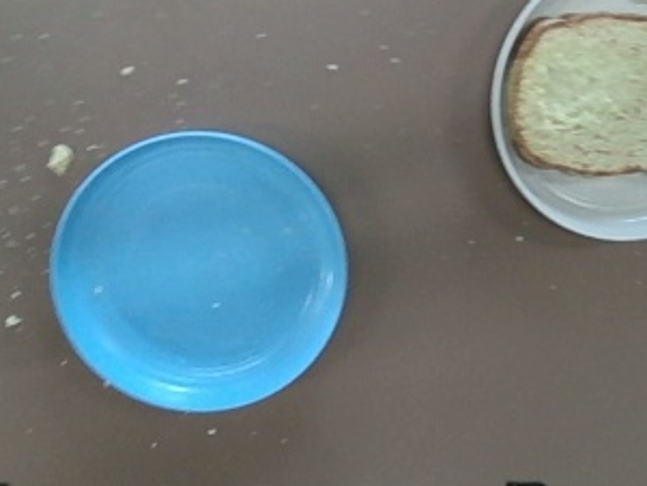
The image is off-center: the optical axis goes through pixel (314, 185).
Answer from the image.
Question: Camera-frame coordinates of the bread slice (x right, y down, z forward), in millimeters?
Answer: [194, -65, 555]

